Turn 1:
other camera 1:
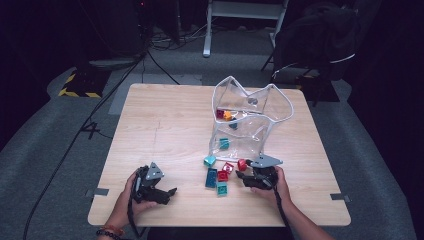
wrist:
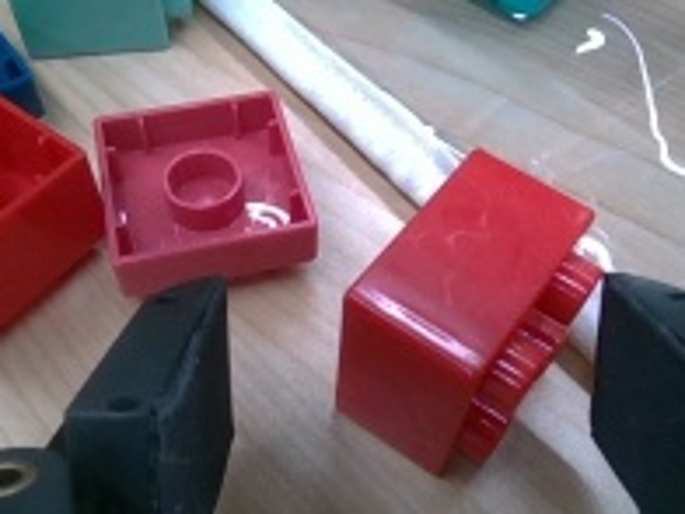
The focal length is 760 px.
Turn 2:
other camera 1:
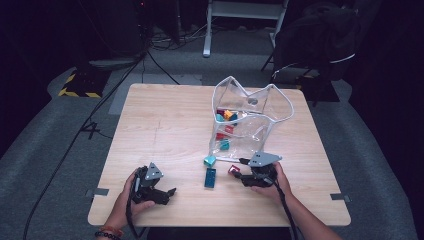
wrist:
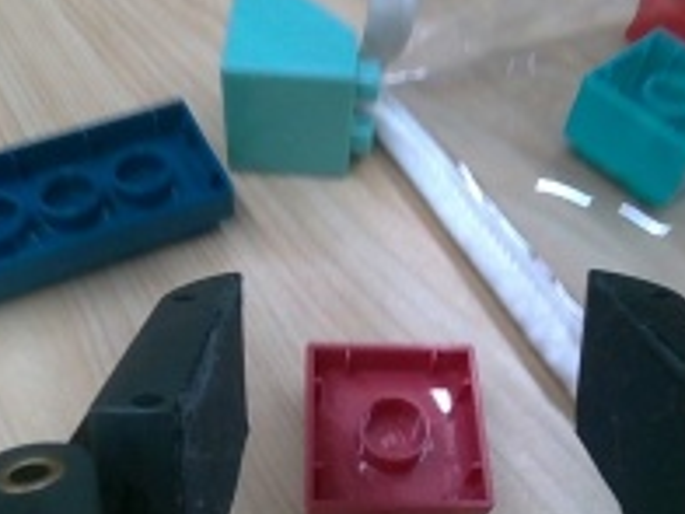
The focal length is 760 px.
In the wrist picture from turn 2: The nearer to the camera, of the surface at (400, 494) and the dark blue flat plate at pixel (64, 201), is the surface at (400, 494).
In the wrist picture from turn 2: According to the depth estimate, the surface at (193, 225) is 16.7 cm from the camera.
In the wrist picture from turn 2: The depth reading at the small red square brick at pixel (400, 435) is 14.0 cm.
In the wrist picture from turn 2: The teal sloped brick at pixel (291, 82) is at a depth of 16.3 cm.
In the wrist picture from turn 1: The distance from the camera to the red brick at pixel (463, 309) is 9.1 cm.
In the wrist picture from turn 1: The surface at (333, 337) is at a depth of 12.2 cm.
